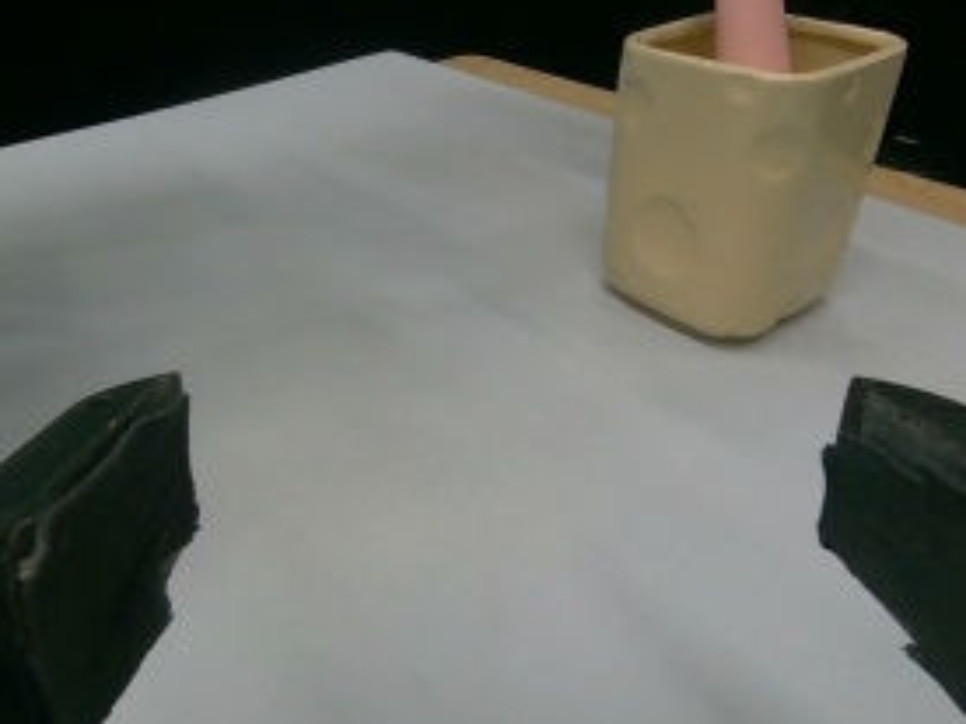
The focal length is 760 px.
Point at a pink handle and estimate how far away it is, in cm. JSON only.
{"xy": [747, 12], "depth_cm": 28.1}
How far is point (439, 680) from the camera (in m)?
0.200
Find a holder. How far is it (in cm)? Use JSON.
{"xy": [747, 183], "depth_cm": 26.6}
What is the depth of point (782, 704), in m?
0.189
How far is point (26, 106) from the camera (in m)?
0.841
